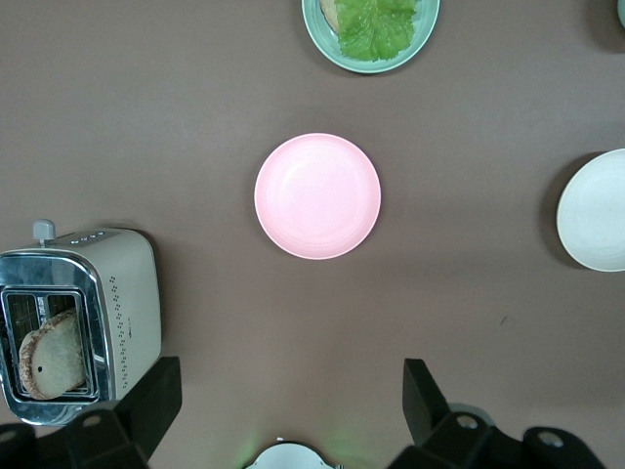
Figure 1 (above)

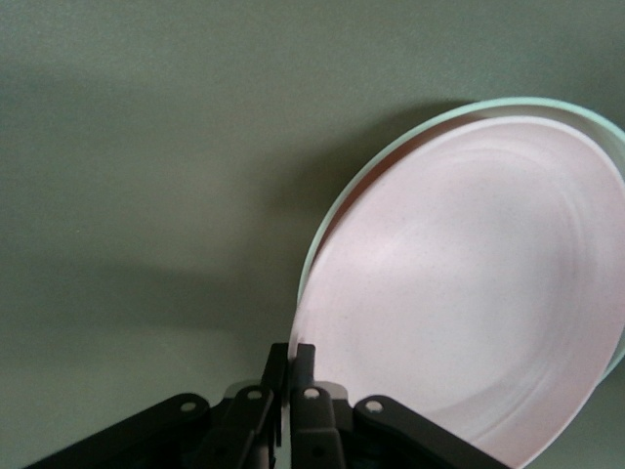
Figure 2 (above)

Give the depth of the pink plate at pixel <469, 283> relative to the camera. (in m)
0.188 metres

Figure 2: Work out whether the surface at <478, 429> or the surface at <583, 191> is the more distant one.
The surface at <478, 429>

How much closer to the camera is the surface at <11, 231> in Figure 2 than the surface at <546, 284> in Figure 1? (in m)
0.472 metres

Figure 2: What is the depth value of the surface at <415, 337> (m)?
0.190 metres

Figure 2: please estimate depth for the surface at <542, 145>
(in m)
0.159 metres

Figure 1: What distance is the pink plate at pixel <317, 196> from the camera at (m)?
0.609 metres

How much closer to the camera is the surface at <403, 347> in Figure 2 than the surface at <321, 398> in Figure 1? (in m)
0.489 metres

